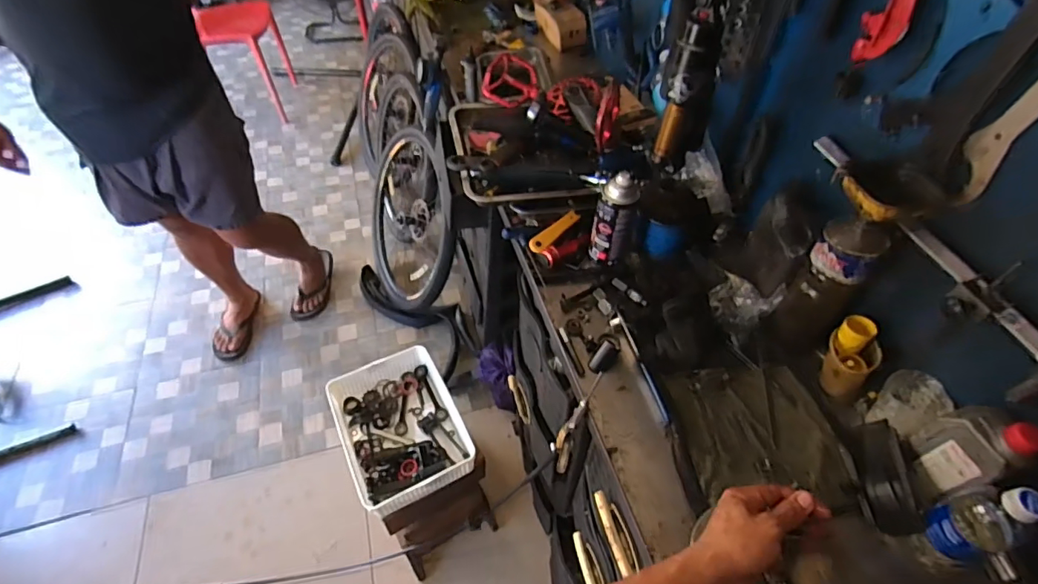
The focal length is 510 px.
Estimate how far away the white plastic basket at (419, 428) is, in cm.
117.0
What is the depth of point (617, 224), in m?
0.830
